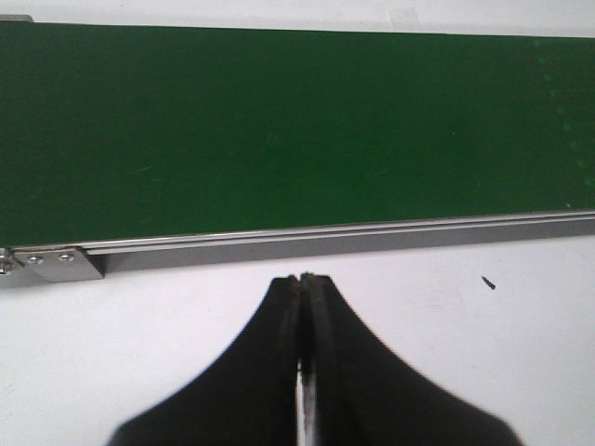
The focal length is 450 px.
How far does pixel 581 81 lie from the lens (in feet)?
1.17

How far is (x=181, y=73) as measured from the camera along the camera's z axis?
29.9 centimetres

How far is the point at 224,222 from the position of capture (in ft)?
0.87

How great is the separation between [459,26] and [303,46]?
213 millimetres

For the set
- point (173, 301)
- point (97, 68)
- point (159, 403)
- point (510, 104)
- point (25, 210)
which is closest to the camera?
point (159, 403)

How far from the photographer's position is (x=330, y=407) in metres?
0.07

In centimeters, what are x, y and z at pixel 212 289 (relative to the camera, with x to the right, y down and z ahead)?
(-6.0, 6.1, 31.9)

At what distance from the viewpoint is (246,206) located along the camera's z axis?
272mm

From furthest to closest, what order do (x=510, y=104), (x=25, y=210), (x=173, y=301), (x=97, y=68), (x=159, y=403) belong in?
(x=510, y=104) > (x=173, y=301) > (x=97, y=68) > (x=25, y=210) > (x=159, y=403)

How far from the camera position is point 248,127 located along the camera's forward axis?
29.2 cm

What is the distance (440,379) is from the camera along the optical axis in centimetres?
32.3

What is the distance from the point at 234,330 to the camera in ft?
1.02

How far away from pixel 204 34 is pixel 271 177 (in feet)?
0.37

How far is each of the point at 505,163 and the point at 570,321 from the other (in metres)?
0.14

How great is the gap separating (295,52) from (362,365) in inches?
10.97

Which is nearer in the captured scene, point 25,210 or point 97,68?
point 25,210

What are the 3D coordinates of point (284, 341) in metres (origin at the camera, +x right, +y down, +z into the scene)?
(-0.003, 0.026, 0.086)

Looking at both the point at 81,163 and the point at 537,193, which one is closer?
the point at 81,163

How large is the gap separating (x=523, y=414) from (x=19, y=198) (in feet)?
1.16

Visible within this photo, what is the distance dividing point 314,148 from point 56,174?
15.3 centimetres

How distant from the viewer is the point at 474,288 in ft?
1.16

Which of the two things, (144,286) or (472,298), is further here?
(472,298)

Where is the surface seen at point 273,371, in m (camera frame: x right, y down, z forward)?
(-0.004, 0.027, 0.074)
